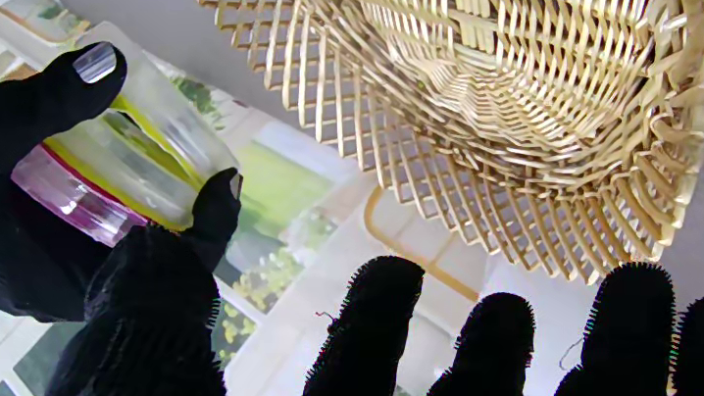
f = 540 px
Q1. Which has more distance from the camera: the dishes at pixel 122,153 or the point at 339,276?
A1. The point at 339,276.

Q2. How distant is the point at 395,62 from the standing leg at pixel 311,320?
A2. I can't tell, because I don't see any standing leg.

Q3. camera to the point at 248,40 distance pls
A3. 286mm.

